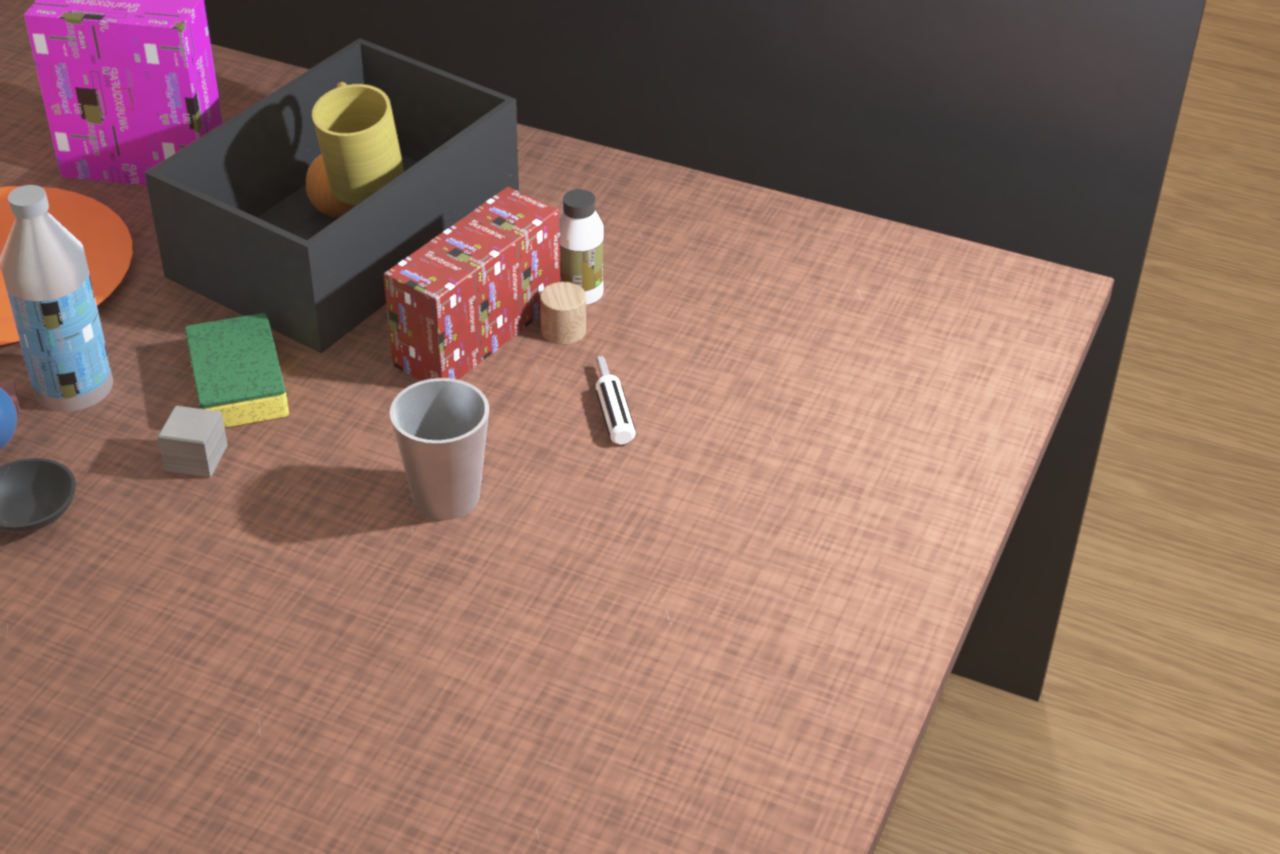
**Who is nearer to the camera, the bowl near (34, 493) or the box near (123, 82)?
[A] the box [B] the bowl**
[B] the bowl

**Who is nearer to the camera, the cylinder near (563, 313) or the surface at (1274, 574)?
[A] the cylinder near (563, 313) [B] the surface at (1274, 574)**
[A] the cylinder near (563, 313)

**Compute the depth of the surface at (371, 123) in camera coordinates.
[A] 64 cm [B] 107 cm [C] 180 cm**
[C] 180 cm

**Depth of the surface at (39, 60) from the viewer?
[A] 107 cm [B] 183 cm**
[B] 183 cm

**dist the cylinder near (563, 313) to the box near (123, 82)?
[A] 166 cm [B] 51 cm [C] 92 cm**
[B] 51 cm

**camera to the surface at (487, 173) distance pls
[A] 183 cm [B] 105 cm [C] 61 cm [D] 319 cm**
[A] 183 cm

**In three-dimensional space, how far apart are the bowl near (34, 493) and the surface at (371, 123)?
[A] 49 cm [B] 97 cm**
[A] 49 cm

